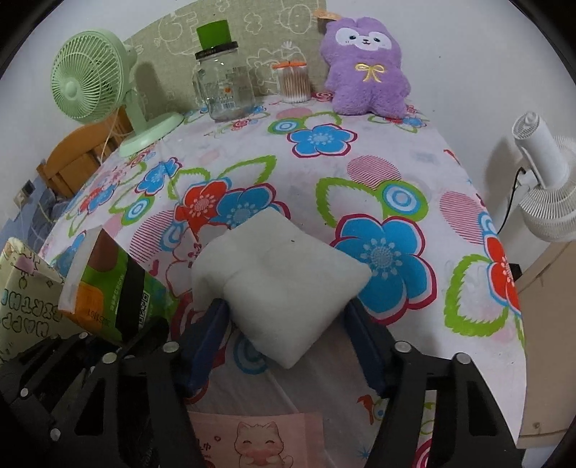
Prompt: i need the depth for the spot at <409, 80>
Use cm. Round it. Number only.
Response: 30

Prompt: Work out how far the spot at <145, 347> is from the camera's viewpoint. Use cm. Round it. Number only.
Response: 10

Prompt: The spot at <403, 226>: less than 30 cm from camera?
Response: Yes.

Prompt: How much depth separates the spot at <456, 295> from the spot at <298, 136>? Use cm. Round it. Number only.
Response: 14

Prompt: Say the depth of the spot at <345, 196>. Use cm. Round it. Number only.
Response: 18

